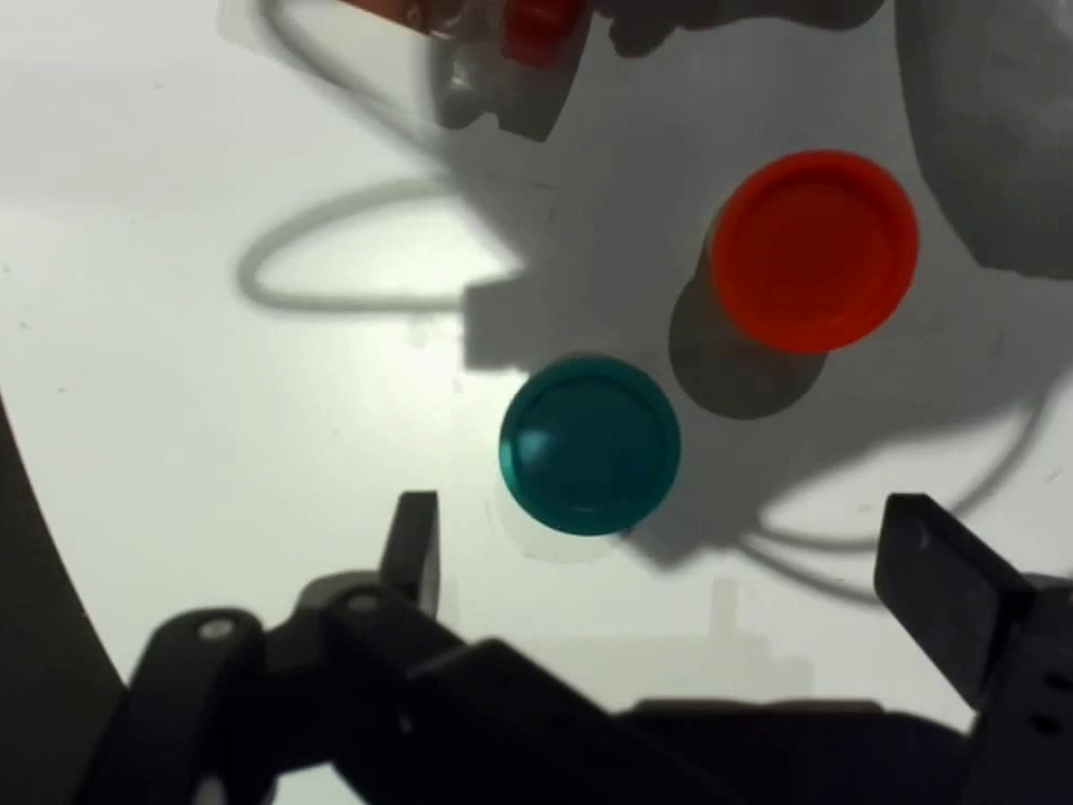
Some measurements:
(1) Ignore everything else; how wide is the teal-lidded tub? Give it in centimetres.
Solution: Something like 5.0 centimetres.
